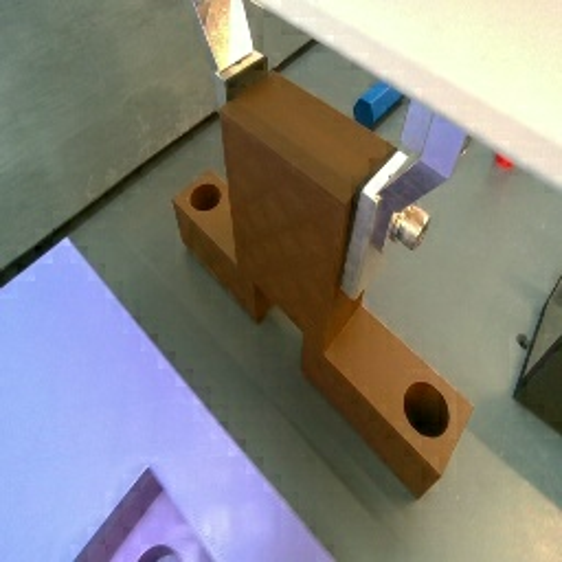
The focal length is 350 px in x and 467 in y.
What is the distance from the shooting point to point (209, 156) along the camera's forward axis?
11.33 inches

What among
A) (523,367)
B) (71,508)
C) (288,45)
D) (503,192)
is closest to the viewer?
(71,508)

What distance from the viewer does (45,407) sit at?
0.125 m

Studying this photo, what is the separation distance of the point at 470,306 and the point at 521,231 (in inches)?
2.84

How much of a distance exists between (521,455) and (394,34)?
0.563 ft

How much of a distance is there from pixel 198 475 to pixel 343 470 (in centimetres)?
8.1

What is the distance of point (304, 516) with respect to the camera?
15.5 cm

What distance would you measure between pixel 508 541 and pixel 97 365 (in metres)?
0.182

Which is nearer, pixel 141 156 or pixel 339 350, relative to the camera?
pixel 339 350

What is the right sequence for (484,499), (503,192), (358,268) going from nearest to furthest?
(358,268), (484,499), (503,192)

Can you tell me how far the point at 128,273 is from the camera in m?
0.228

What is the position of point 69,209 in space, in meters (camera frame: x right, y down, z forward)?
(-0.147, -0.040, 0.244)

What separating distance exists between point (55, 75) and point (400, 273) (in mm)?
259

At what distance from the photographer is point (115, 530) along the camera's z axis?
11.5 centimetres

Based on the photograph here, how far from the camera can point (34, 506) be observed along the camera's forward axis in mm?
109

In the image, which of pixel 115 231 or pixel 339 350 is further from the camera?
pixel 115 231

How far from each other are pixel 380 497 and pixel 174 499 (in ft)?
0.321

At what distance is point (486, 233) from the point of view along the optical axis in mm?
239

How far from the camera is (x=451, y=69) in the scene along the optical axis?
0.202 feet

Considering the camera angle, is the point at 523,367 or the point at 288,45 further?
the point at 288,45

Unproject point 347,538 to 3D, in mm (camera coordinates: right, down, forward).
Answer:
(32, 85, 151)

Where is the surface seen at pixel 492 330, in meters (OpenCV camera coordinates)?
(0.129, 0.021, 0.201)

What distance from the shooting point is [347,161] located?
128 mm
